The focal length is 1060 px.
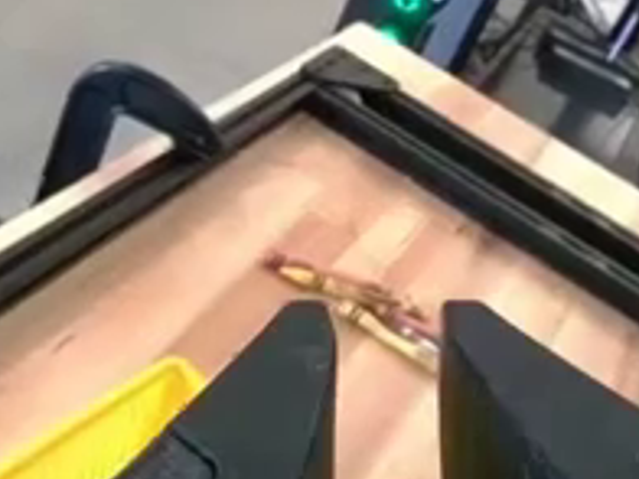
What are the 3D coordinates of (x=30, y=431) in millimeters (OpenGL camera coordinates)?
(-127, -84, -467)

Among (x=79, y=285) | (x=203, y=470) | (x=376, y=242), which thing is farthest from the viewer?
(x=376, y=242)

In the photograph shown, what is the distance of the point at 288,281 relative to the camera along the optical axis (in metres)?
0.611

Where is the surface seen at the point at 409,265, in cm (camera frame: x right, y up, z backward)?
(5.6, -1.6, -67.2)

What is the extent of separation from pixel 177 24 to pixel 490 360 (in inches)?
104.60

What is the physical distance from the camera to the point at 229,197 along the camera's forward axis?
2.147ft

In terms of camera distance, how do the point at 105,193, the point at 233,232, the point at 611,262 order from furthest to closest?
the point at 611,262 > the point at 233,232 > the point at 105,193

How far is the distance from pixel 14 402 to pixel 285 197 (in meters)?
0.253

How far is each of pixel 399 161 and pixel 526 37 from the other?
2074 mm

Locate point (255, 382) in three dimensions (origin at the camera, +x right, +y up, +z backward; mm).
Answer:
(-5, -11, -84)

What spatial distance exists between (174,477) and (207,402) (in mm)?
12

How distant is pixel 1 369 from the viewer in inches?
19.12

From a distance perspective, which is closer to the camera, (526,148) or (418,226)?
(418,226)

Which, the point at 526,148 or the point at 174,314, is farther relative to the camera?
the point at 526,148

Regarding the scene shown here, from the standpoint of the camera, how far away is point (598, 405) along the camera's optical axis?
82mm

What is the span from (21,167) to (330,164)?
4.608ft

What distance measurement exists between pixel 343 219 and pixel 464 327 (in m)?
0.585

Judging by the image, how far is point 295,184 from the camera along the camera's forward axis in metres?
0.691

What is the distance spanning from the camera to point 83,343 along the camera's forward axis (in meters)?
0.516

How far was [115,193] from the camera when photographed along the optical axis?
23.29 inches

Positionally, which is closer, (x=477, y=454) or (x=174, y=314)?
(x=477, y=454)

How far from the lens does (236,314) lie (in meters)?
0.576

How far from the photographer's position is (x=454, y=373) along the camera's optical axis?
0.095m
